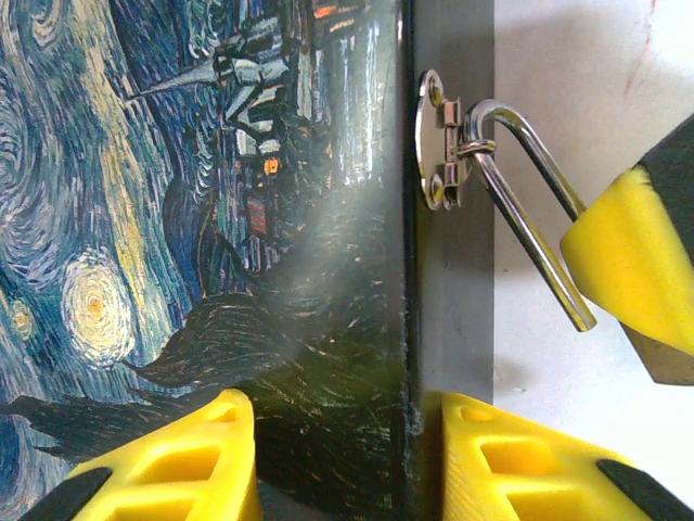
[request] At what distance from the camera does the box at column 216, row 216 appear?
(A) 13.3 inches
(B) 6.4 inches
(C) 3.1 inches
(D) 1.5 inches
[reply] C
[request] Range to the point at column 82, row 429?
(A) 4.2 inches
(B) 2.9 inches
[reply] A
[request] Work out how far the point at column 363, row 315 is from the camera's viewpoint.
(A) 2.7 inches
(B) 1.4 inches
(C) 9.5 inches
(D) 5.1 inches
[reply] A
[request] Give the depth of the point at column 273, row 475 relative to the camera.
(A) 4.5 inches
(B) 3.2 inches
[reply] B
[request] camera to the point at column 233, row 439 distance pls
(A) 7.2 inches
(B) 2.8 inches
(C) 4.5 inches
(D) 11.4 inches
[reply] B
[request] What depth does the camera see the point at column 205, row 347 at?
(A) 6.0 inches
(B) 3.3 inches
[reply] B
